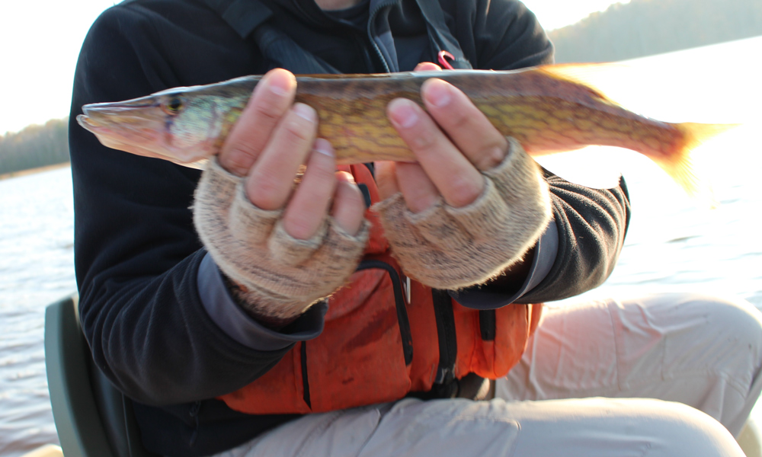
- length estimate for the pickerel fish near (369, 129): 0.419 m.
- the pickerel fish near (369, 129) width, estimated: 0.053 m.
